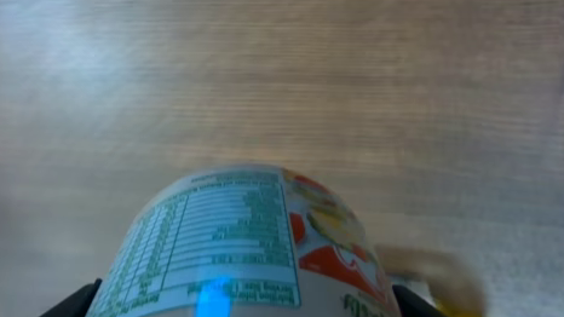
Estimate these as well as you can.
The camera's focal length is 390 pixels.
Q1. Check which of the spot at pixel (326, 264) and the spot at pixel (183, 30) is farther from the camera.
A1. When the spot at pixel (326, 264) and the spot at pixel (183, 30) are compared by camera distance, the farther is the spot at pixel (183, 30).

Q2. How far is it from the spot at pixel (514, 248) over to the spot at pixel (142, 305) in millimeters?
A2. In the real scene, the spot at pixel (514, 248) and the spot at pixel (142, 305) are separated by 227 mm, point to point.

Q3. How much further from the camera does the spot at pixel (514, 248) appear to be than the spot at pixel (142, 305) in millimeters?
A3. How much farther the spot at pixel (514, 248) is than the spot at pixel (142, 305) from the camera: 166 mm.

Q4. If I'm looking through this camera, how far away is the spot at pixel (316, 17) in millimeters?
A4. Measured from the camera, the spot at pixel (316, 17) is 207 mm away.

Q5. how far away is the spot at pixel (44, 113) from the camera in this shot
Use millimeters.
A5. The estimated depth of the spot at pixel (44, 113) from the camera is 233 mm.

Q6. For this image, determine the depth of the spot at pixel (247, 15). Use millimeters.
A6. In camera coordinates, the spot at pixel (247, 15) has a depth of 209 mm.

